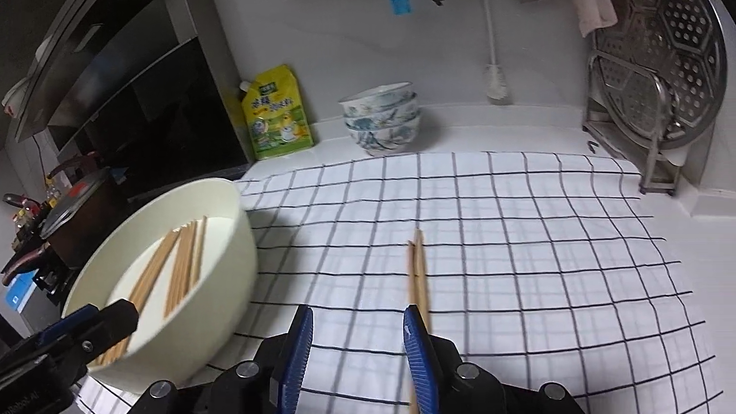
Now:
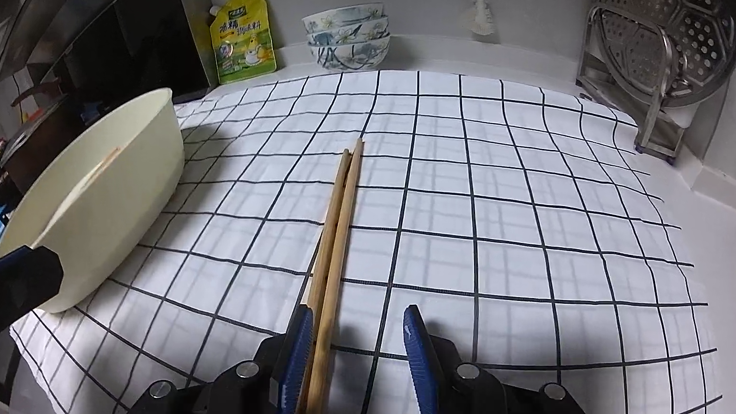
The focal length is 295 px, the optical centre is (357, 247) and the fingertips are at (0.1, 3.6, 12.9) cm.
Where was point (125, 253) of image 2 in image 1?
[222, 341]
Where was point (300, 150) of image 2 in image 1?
[368, 241]
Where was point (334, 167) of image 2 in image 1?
[404, 259]
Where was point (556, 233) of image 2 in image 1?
[579, 294]
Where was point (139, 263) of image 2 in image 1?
[237, 351]
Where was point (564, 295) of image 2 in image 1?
[588, 343]
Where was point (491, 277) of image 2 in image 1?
[535, 338]
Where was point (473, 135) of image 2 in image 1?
[507, 214]
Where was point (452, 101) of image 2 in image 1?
[485, 180]
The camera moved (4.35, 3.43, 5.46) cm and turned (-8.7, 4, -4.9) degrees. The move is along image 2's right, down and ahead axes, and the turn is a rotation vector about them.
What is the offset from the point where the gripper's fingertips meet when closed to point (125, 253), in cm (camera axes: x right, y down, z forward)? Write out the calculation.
In image 1: (222, 341)
Lens distortion: too large to triangulate
Estimated depth ~ 18.2 cm
Right of the camera ~ -18.6 cm
Down from the camera ~ 0.5 cm
From the fingertips = (right, down, depth) - fingertips = (-18.6, 0.5, 18.2) - (0.1, 3.6, 12.9) = (-18.7, -3.1, 5.3) cm
Is that point where the fingertips would close? no
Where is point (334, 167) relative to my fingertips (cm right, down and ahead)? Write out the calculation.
In image 1: (404, 259)
Lens distortion: small
With the camera's turn undone = (404, 259) rotated by (8.7, -4, 4.9) degrees = (384, 217)
Shift in x = 384 - 334 = 50 px
Pixels from centre = 384 - 357 = 27 px
Depth = (focal length * move right - pixels from centre * move ahead) / shift = (295 * 4.35 - 27 * 5.46) / 50 = (1283.25 - 147.42) / 50 = 1135.83 / 50 = 22.7 cm
Right of the camera ~ -1.8 cm
Down from the camera ~ -6.3 cm
From the fingertips = (right, down, depth) - fingertips = (-1.8, -6.3, 22.7) - (0.1, 3.6, 12.9) = (-1.9, -9.9, 9.8) cm
Is that point where the fingertips would close? no
